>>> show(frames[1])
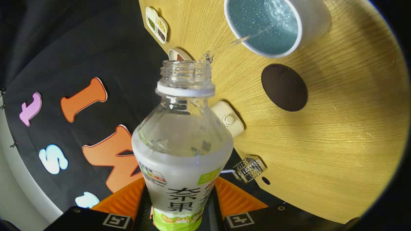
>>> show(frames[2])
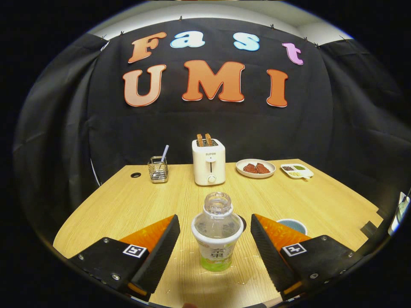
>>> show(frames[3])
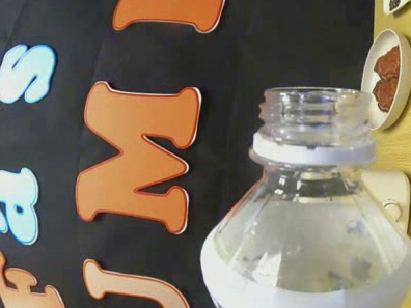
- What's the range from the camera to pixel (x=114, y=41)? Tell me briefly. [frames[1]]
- Maybe 66.8 cm.
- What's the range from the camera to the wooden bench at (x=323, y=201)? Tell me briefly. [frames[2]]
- Maybe 35.0 cm.
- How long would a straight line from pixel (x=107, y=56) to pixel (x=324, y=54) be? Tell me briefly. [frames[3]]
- About 51.2 cm, straight-line.
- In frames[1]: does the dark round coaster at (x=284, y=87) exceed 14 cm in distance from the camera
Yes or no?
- Yes
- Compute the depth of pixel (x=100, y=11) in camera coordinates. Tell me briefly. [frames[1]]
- Maybe 63.3 cm.
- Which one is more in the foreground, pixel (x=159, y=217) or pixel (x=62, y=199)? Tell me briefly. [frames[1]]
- pixel (x=159, y=217)
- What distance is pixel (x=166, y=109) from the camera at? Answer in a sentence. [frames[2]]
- It's 70.3 cm away.
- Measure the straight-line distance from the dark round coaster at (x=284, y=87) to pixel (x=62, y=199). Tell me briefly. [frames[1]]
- approx 125.2 cm
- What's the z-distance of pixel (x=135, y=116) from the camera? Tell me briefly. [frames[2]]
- Somewhere near 70.7 cm.
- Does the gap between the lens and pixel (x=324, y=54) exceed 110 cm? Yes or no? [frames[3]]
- No
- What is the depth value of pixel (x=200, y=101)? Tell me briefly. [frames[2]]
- Roughly 69.4 cm from the viewpoint.
